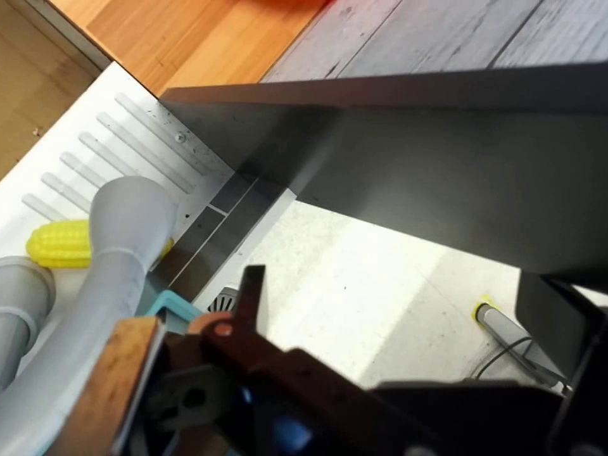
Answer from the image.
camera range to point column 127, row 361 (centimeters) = 10.0
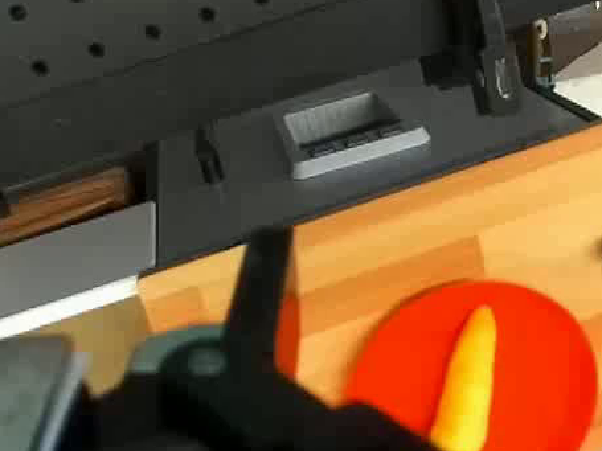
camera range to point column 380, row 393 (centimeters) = 66.9
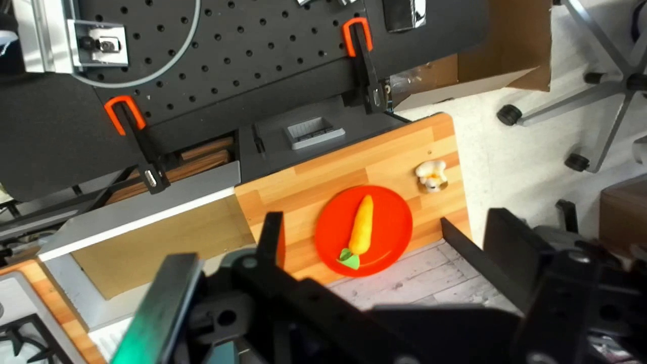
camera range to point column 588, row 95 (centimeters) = 121.2
